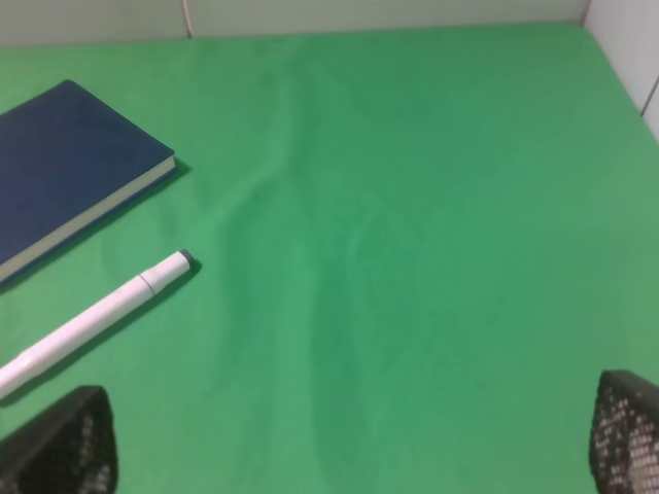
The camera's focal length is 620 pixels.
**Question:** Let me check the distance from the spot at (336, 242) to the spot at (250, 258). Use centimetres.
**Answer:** I'd say 6.4 cm.

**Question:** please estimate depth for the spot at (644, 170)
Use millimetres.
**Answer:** About 495 mm from the camera.

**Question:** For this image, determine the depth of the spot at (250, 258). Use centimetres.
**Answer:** Approximately 45.4 cm.

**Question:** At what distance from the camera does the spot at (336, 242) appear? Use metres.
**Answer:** It's roughly 0.461 m from the lens.

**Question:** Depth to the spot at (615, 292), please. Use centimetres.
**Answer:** It's about 41.8 cm away.

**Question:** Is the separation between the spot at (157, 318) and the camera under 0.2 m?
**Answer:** no

